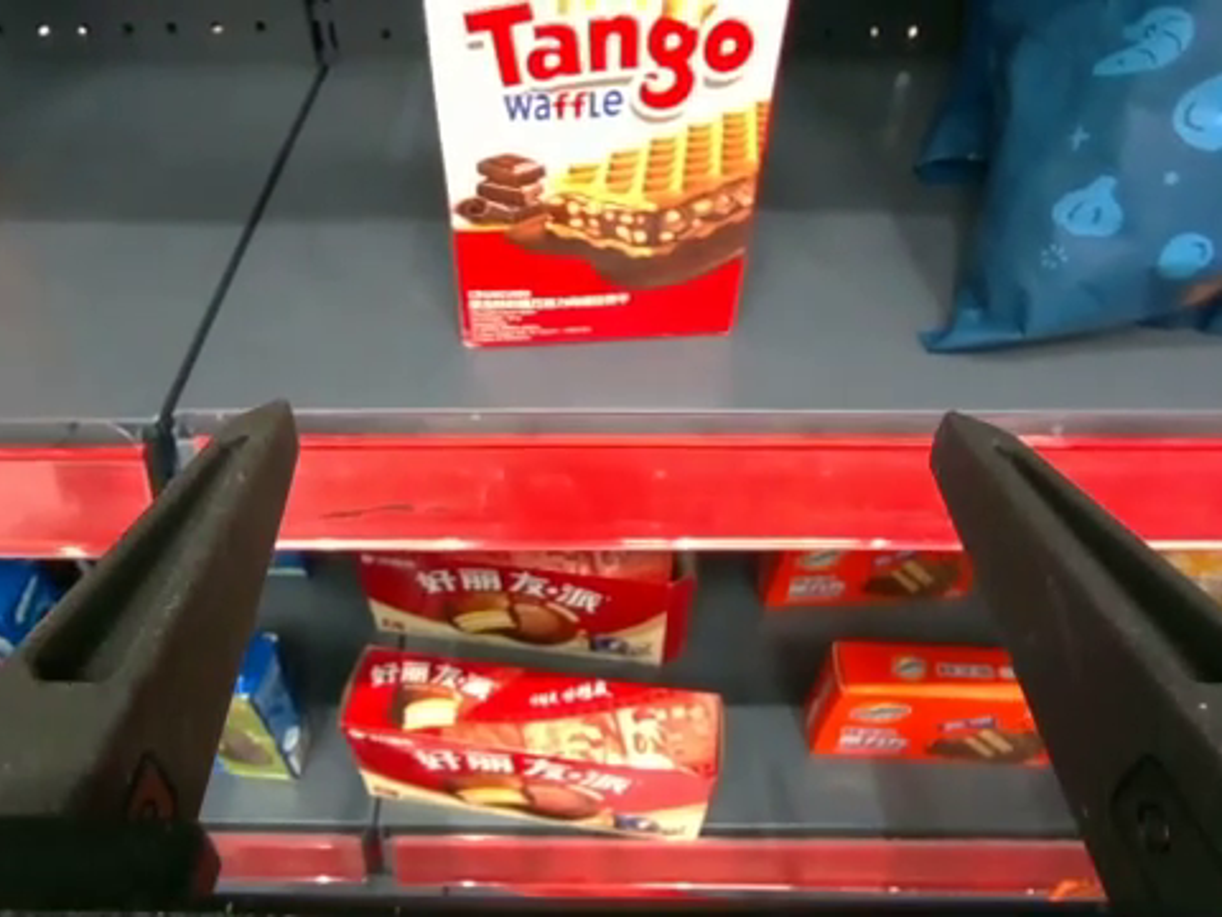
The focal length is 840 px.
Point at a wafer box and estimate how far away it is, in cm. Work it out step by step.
Pixel: (604, 166)
Edge pixels: (446, 173), (759, 173)
Size in pixels = 759 − 446 = 313 px
Real size ≈ 10.1 cm
Distance from the camera = focal length × real size ÷ size in pixels = 840 × 10.1 ÷ 313 = 27.1 cm
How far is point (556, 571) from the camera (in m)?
0.613
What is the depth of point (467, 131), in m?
0.255
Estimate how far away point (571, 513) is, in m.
0.294
